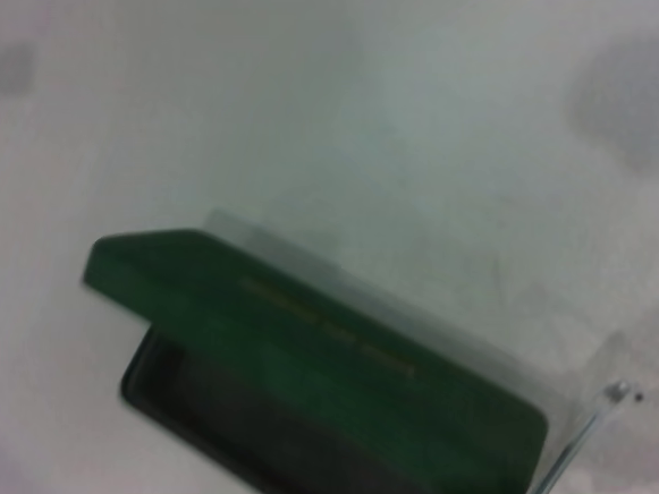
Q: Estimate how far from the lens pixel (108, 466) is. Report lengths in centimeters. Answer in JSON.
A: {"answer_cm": 31.6}
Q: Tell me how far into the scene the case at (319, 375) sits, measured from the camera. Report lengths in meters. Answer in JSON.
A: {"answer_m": 0.211}
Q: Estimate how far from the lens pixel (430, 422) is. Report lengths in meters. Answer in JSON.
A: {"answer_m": 0.205}
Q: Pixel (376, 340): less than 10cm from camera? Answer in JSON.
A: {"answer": false}
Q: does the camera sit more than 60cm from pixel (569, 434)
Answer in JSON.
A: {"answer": false}
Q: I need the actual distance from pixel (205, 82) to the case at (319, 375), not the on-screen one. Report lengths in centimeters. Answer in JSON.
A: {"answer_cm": 17.6}
